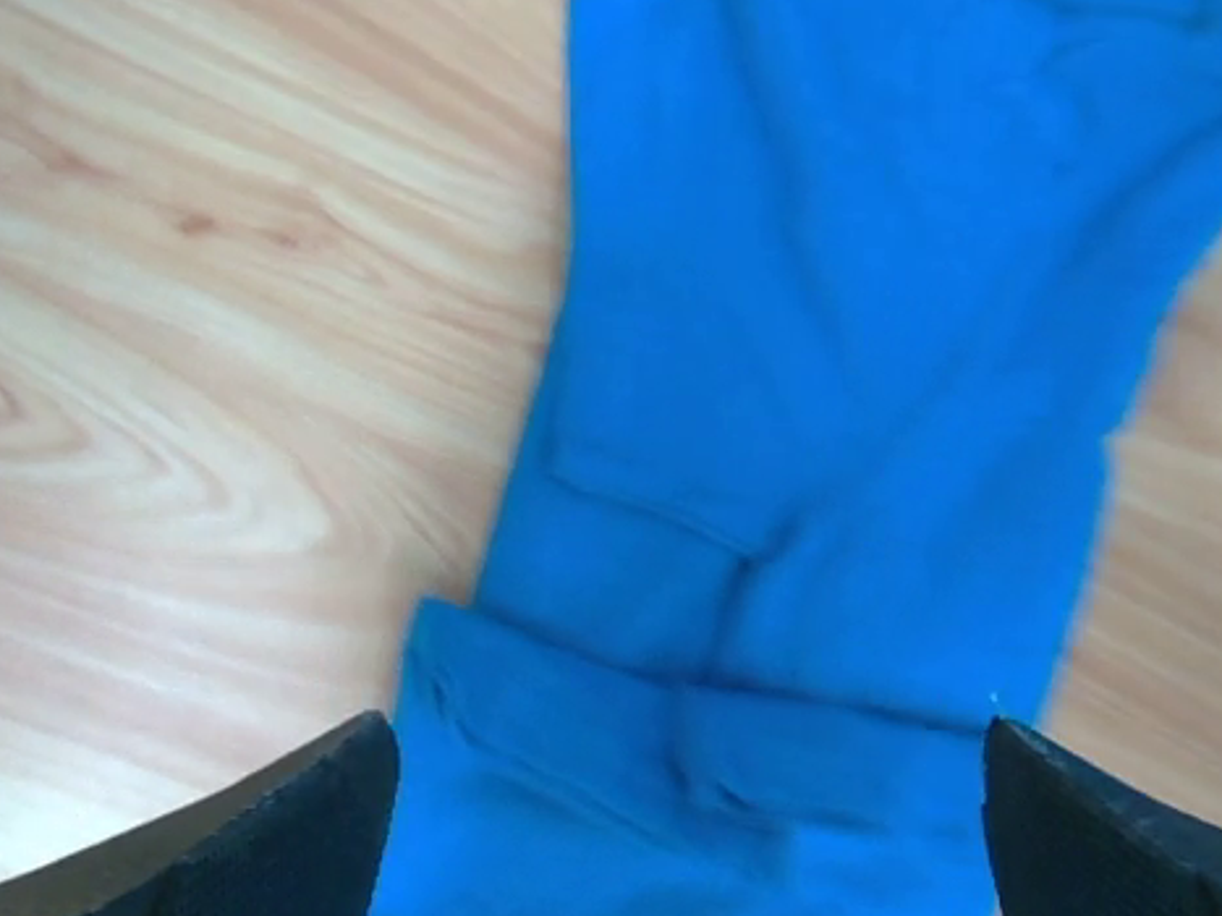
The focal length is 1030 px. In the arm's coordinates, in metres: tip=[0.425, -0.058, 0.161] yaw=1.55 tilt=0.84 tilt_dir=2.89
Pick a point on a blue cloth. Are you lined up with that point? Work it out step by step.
Blue cloth: pixel (893, 218)
Spot straight below the gripper: (565, 659)
Offset right in the picture ≈ 0.102 m
Offset up in the picture ≈ 0.133 m
Picture right, in the arm's axes = (cos(yaw), sin(yaw)) = (cos(1.55), sin(1.55)) = (0.021, 1.000)
Picture up, in the arm's axes = (-sin(yaw), cos(yaw)) = (-1.000, 0.021)
Move = offset right × picture right + offset up × picture up = 0.102 × (0.021, 1.000) + 0.133 × (-1.000, 0.021) = (-0.131, 0.105) m
Goal = tip + move = (0.425, -0.058) + (-0.131, 0.105) = (0.294, 0.047) m
Length of the move = √((-0.131)² + 0.105²) = 0.168 m
Lined up (within 0.02 m)? 0.168 ≥ 0.02, so no
